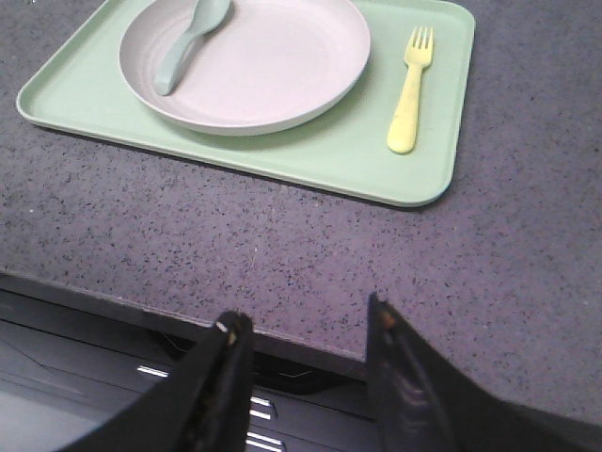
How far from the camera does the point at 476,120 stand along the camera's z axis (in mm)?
392

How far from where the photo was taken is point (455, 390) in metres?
0.076

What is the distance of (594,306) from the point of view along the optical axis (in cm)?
29.5

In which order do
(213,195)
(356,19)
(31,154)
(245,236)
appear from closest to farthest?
(245,236), (213,195), (31,154), (356,19)

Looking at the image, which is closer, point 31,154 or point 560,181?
point 560,181

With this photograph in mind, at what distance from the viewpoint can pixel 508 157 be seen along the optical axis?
36.7 cm

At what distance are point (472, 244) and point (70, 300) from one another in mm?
283

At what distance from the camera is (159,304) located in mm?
303

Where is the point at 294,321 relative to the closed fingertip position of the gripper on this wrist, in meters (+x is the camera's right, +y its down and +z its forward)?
(-0.005, 0.036, 0.180)

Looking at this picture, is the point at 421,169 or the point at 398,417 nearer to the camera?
the point at 398,417

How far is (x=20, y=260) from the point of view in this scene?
32.6 centimetres

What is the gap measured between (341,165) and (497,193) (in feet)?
0.386

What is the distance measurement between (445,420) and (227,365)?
0.040 m

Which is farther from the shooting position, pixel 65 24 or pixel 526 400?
pixel 65 24

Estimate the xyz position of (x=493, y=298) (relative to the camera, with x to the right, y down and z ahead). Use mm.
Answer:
(126, 54, 301)

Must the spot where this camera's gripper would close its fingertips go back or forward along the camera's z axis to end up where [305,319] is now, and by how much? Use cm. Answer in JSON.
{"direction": "forward", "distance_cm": 18.0}

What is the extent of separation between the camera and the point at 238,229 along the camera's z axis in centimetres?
33.7

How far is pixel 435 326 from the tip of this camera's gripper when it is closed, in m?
0.198

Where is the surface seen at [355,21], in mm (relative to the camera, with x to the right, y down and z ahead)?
(53, -179, 430)

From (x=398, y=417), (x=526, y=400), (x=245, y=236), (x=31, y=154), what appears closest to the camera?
(x=398, y=417)

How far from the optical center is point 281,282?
12.27 inches

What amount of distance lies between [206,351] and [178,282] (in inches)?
9.13

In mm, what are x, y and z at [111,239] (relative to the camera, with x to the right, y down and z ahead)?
(-134, 18, 335)

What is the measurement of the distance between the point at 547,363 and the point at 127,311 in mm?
264

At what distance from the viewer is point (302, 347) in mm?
290

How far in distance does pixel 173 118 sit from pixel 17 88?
0.184 m

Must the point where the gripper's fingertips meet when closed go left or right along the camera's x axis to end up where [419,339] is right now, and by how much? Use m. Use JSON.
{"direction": "right", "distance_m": 0.021}
